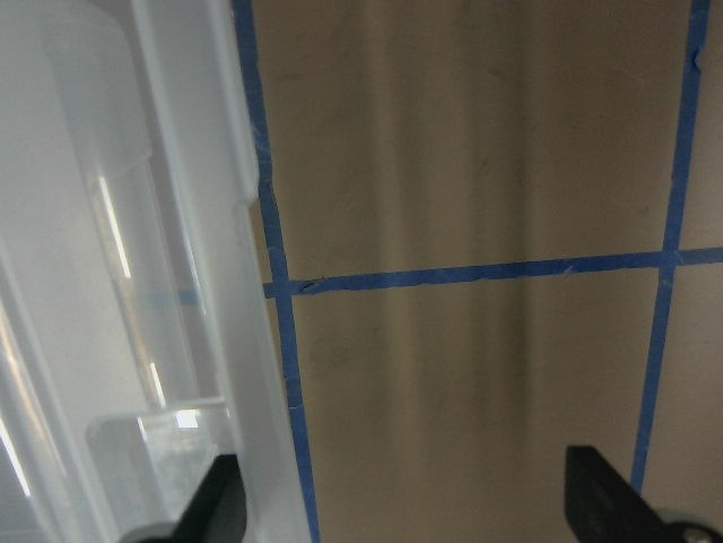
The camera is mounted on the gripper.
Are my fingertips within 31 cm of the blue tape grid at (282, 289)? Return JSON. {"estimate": true}
